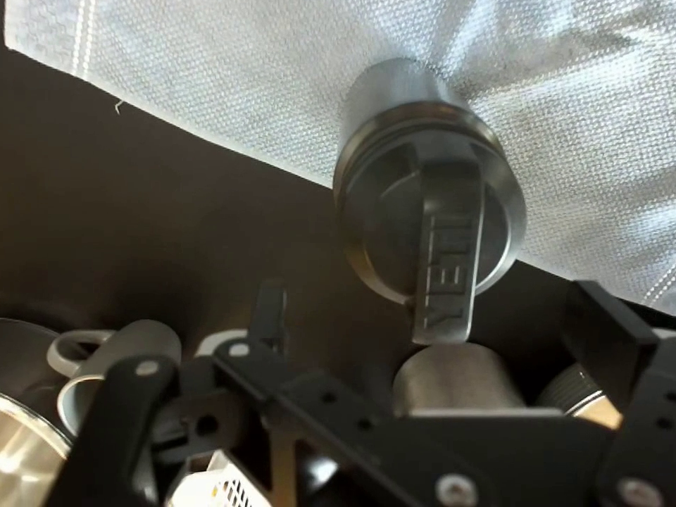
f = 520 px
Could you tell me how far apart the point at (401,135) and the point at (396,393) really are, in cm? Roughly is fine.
37 cm
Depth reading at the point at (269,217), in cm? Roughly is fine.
47 cm
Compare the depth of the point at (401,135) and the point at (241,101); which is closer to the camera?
the point at (401,135)
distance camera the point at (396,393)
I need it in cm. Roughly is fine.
53 cm
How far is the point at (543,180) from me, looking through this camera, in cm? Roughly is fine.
44 cm
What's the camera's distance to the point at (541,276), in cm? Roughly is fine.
48 cm
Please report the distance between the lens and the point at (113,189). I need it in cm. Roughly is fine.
47 cm
